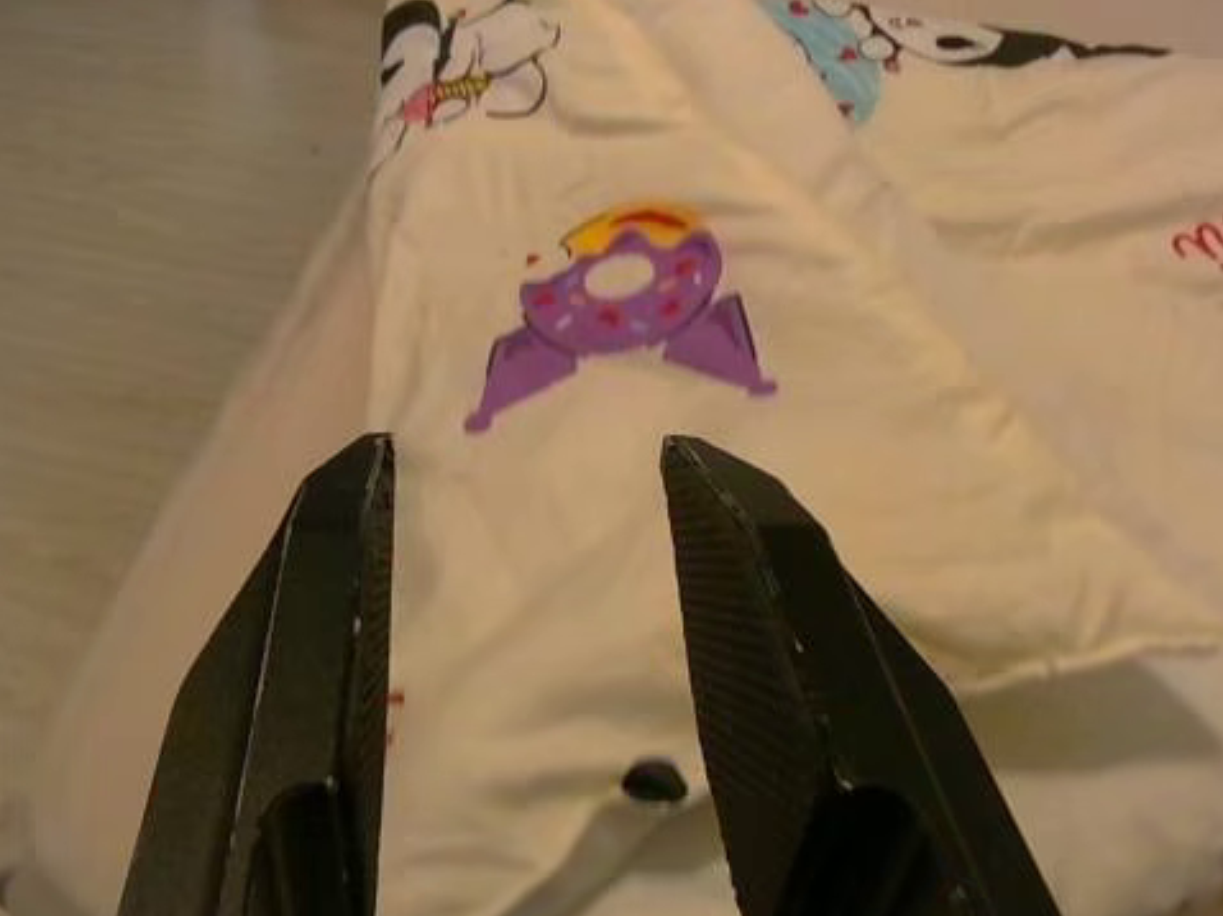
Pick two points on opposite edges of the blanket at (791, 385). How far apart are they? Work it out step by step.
Actual size ≈ 33.6 cm
Opposite edges: (371, 394), (1123, 379)
Apparent size = √((1123 - 371)² + (394 - 379)²) = 752 px
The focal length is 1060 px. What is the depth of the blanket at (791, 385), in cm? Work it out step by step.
Distance = focal length × actual size / apparent size = 1060 × 33.6 / 752 = 47.4 cm
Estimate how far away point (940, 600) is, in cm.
28.7
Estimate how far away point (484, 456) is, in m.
0.393
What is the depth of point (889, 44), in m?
0.629
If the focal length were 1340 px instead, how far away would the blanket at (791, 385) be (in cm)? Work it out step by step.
Distance = focal length × actual size / apparent size = 1340 × 33.6 / 752 = 59.9 cm
